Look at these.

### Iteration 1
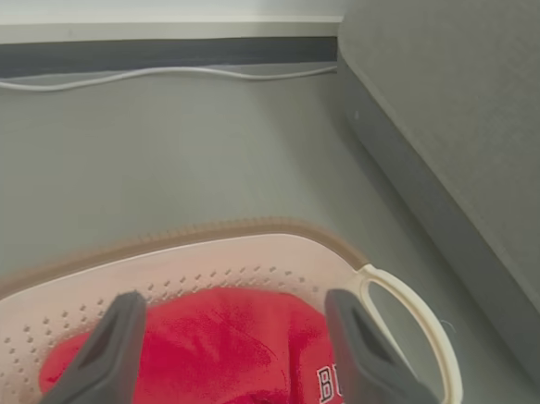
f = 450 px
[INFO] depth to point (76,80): 583 mm.

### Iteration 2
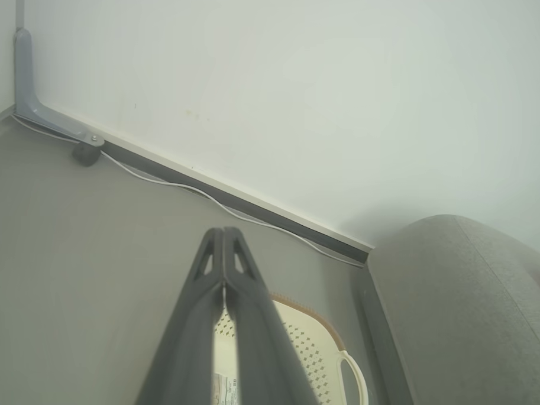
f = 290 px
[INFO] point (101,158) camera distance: 702 mm.
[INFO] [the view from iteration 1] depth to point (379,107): 548 mm.
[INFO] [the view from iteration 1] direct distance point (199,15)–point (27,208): 343 mm.
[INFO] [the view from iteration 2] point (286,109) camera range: 666 mm.
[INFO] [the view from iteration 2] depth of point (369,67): 614 mm.
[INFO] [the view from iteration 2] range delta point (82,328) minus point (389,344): -210 mm.
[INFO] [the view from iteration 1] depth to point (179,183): 530 mm.
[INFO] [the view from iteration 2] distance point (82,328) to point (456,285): 661 mm.
